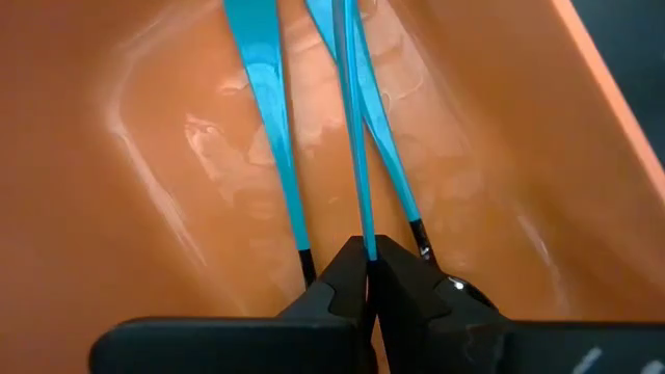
Question: How far does the spot at pixel (315, 182) lie from the point of view of this shot, in centimetres?
Answer: 12.7 cm, roughly.

Question: From this vantage point, how far off is the spot at pixel (67, 247), in centimetres?
Answer: I'd say 10.2 cm.

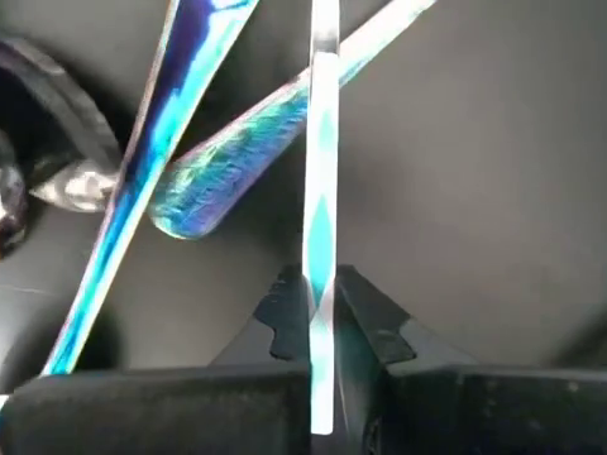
Question: How far does the spot at pixel (441, 68) lie from the point of view of this shot, in centimetres?
Answer: 11.9 cm, roughly.

Question: From this vantage point, how far off is the spot at pixel (183, 120), in centimetres?
Answer: I'd say 10.1 cm.

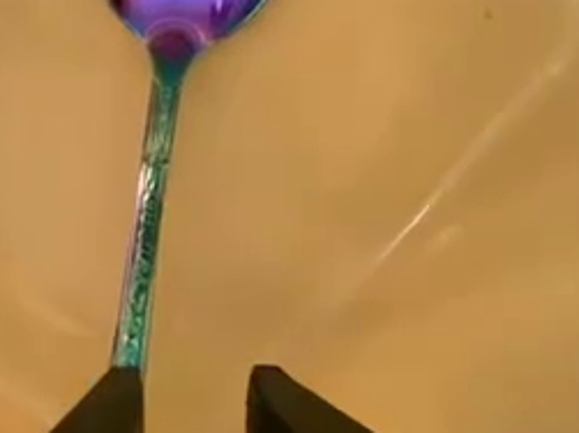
Question: How far does the spot at pixel (347, 261) lie from the point of view of this shot, in centimetres?
Answer: 19.1 cm, roughly.

Question: From this vantage point, how far off is the spot at pixel (294, 238), in centimetres?
Answer: I'd say 18.8 cm.

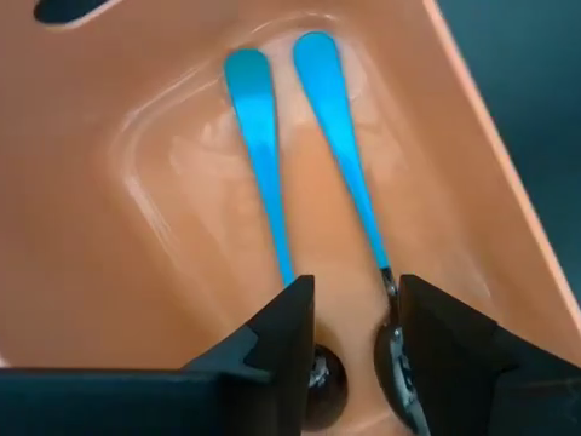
Question: How far does the spot at pixel (499, 45) lie from the point of view of this shot, in centimetres?
Answer: 15.2 cm, roughly.

Question: From this vantage point, how far off is the spot at pixel (109, 230), in centimetres?
Answer: I'd say 15.9 cm.

